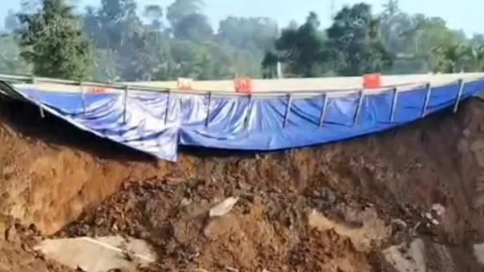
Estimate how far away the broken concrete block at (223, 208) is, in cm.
1101.6
